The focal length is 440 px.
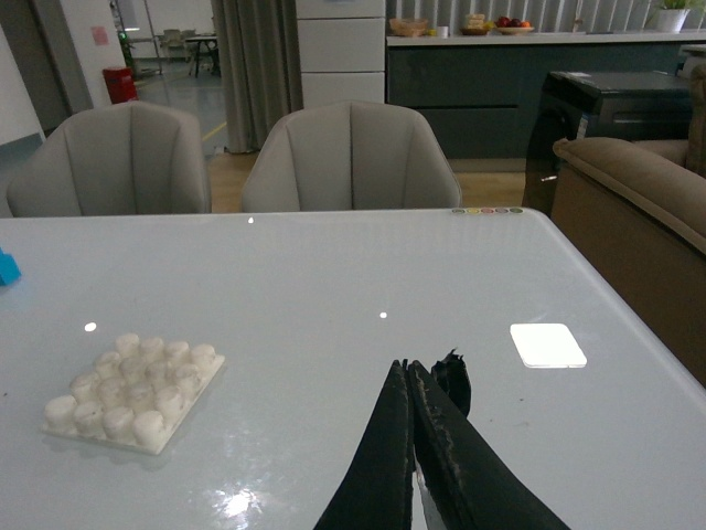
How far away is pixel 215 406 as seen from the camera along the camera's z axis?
0.447 meters

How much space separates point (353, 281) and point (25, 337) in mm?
435

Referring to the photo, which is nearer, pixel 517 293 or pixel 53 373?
pixel 53 373

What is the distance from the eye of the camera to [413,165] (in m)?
0.952

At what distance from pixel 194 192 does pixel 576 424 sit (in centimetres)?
86.4

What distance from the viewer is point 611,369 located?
0.485m

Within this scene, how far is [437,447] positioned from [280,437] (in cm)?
37.4

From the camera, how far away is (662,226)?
1050 millimetres

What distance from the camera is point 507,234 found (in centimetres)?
77.9

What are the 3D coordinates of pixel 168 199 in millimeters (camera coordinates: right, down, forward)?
(-445, -171, 1050)

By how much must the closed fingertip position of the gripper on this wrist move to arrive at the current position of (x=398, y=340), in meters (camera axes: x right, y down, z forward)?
(0.047, 0.063, 0.436)

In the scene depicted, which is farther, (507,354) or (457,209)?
(457,209)

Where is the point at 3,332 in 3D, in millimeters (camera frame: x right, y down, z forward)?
(-454, 81, 564)

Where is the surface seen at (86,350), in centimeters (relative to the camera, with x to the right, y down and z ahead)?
(-32.3, 9.7, 52.7)

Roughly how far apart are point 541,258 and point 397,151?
0.411 metres

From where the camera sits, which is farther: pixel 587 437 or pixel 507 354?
pixel 507 354

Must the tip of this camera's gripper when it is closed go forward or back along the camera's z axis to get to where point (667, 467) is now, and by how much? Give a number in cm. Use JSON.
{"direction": "forward", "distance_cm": 28.2}

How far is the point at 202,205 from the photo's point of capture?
38.84 inches

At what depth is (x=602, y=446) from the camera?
401mm

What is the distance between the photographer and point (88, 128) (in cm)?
105.6

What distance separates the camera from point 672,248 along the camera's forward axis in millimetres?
1016

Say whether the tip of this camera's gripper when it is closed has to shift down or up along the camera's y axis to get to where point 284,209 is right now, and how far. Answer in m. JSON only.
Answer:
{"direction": "up", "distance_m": 0.158}

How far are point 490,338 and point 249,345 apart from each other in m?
0.293

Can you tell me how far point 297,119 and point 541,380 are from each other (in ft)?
2.546

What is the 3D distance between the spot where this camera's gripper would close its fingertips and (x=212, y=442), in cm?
36.7

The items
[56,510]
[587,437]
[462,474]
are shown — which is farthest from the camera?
[587,437]

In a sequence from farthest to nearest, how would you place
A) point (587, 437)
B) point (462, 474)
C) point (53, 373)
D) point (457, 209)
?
point (457, 209)
point (53, 373)
point (587, 437)
point (462, 474)
